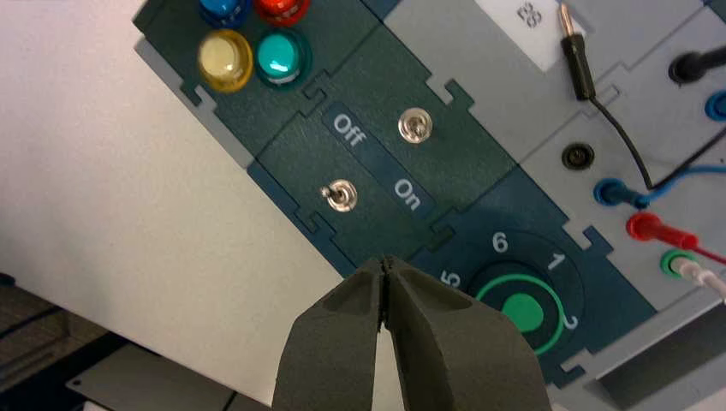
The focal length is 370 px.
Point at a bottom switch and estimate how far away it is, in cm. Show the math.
Pixel: (339, 195)
Endpoints: (332, 182), (351, 209)
Apparent span = sqrt((351 - 332)^2 + (209 - 182)^2) = 33 px
Actual span: about 1.8 cm
Depth = focal length * actual span / apparent span = 370 * 1.8 / 33 = 20.2 cm
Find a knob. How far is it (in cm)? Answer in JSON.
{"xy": [522, 312], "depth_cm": 17.0}
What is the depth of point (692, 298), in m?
0.174
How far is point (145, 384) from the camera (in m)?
0.363
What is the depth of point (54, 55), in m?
0.326
